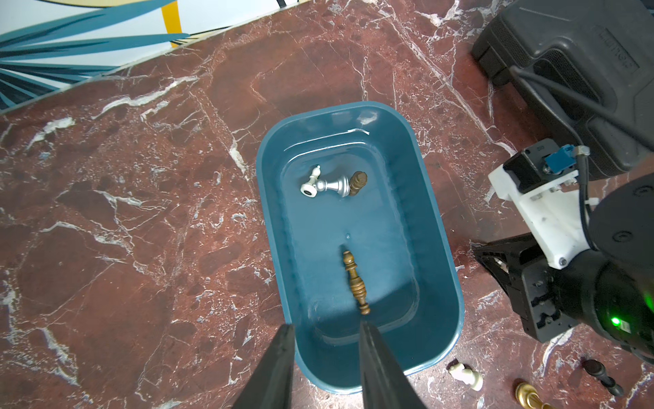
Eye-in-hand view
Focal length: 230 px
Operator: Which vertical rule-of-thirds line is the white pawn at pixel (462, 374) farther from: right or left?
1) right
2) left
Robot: 2)
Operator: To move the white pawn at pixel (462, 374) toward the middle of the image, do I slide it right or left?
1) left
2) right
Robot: 1)
